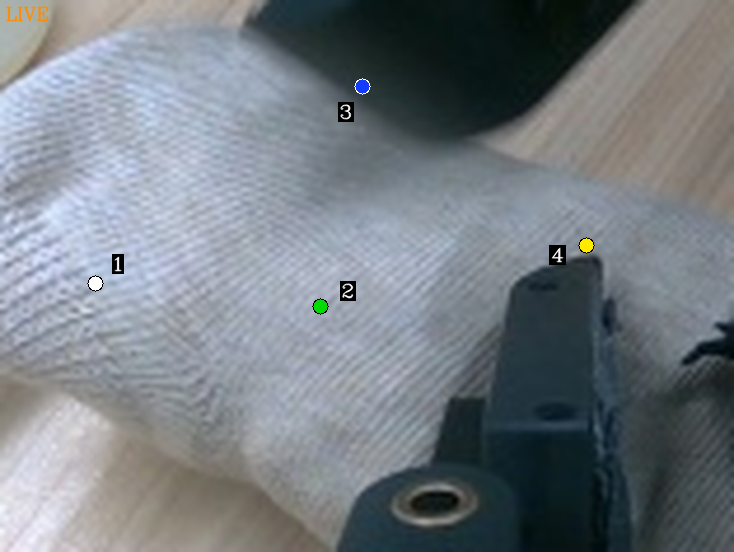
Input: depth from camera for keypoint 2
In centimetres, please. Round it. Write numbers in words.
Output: Ten centimetres
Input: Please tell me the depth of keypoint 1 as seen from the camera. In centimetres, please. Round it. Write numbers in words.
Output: Ten centimetres
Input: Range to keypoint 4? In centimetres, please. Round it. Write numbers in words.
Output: Ten centimetres
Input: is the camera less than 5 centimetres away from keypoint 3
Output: Nope
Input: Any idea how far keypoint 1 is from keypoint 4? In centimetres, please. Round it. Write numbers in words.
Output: Four centimetres
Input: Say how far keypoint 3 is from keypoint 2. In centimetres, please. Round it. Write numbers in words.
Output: Two centimetres
